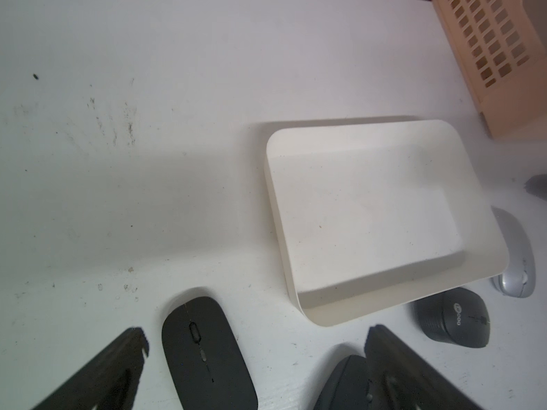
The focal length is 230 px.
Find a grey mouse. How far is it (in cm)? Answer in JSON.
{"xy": [516, 282], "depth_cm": 29.7}
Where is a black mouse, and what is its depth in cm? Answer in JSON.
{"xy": [202, 352], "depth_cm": 19.5}
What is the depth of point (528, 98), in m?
0.34
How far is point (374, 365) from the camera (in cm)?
9.0
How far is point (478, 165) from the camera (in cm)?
36.0
